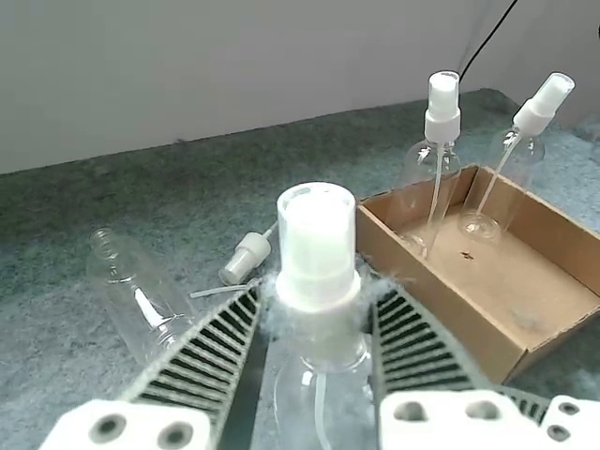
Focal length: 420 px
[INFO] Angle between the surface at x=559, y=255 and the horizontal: 85 deg
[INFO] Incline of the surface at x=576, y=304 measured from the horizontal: 1 deg
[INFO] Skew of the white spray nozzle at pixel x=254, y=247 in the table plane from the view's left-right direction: 59 deg
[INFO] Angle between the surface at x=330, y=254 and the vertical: 14 deg
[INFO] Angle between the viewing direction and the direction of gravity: 51 deg
